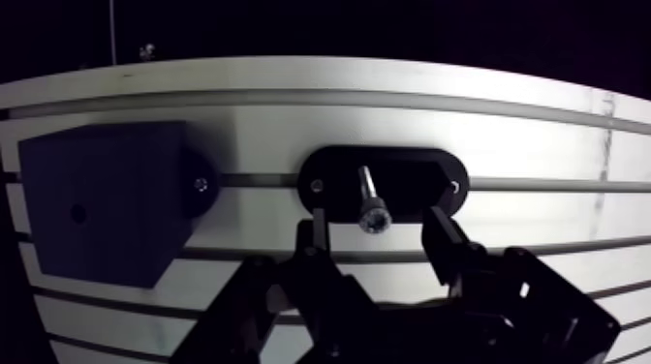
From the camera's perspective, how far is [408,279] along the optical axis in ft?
0.789

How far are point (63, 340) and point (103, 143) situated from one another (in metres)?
0.237

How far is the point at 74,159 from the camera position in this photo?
0.148 metres

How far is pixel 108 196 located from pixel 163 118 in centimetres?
7.7

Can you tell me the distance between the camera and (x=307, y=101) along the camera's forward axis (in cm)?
21.7

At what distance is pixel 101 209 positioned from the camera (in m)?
0.154

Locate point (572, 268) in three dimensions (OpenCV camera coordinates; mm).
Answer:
(210, 67, 241)

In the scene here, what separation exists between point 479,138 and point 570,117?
8.3cm

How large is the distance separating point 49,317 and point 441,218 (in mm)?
320

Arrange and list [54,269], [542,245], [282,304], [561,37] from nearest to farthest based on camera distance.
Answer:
1. [282,304]
2. [54,269]
3. [561,37]
4. [542,245]

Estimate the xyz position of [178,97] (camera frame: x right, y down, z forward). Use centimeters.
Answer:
(-8.2, -5.4, 21.4)

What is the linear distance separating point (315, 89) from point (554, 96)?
6.44 inches

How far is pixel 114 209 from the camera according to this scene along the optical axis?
0.154 metres

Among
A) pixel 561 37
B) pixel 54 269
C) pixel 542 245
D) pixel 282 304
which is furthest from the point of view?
pixel 542 245

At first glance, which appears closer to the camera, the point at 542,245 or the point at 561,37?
the point at 561,37

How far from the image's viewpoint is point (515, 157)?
0.219 metres

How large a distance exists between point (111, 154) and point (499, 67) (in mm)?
226

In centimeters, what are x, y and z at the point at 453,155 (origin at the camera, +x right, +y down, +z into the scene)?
(8.5, -1.8, 21.2)

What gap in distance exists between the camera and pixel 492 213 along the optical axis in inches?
9.03

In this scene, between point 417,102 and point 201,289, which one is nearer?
point 417,102

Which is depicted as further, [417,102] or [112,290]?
[112,290]

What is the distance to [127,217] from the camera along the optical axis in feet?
0.509

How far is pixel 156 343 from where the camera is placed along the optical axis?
25.5 centimetres
